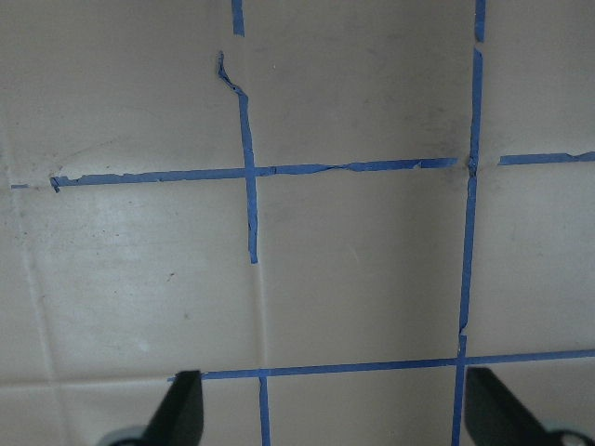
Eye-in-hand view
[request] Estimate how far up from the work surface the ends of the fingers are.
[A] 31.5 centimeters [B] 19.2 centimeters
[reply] A
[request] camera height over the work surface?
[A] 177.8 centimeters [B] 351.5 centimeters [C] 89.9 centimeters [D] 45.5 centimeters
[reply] D
